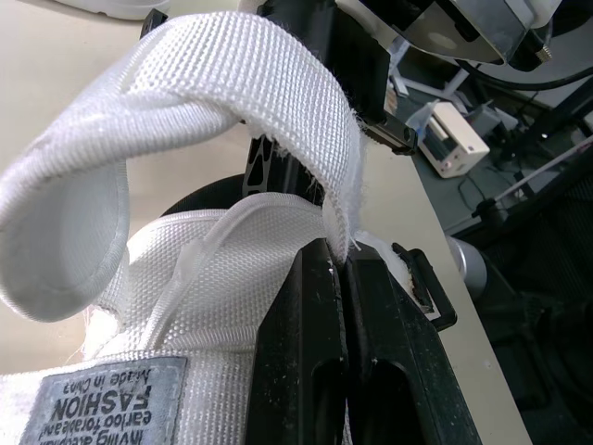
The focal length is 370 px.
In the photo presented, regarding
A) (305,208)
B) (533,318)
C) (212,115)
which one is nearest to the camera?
(212,115)

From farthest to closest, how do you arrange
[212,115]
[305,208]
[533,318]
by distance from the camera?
1. [533,318]
2. [305,208]
3. [212,115]

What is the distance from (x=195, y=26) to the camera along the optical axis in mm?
69

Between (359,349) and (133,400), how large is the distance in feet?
0.16

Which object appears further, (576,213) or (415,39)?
(576,213)

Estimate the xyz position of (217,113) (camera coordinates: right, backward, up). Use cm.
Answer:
(-1.4, -6.3, 1.9)

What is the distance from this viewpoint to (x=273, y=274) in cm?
10.2

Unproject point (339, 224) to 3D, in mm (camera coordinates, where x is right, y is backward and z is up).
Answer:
(9, -80, -1)

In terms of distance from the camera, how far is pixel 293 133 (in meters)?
0.07

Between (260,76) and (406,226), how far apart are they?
178 mm

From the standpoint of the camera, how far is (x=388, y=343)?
0.195 ft

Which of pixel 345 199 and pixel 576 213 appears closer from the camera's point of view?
pixel 345 199

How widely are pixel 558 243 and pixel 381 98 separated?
0.48 m

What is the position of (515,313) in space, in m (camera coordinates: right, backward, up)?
(0.200, -0.334, -0.085)

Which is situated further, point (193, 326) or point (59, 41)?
point (59, 41)

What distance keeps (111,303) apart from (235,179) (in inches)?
2.77

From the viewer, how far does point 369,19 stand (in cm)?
12.9

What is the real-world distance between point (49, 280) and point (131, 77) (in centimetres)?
3.9

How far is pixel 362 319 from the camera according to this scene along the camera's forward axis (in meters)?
0.06

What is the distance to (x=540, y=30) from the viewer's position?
113 millimetres

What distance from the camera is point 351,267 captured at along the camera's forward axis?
7.7 centimetres

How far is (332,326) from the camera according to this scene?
62 mm
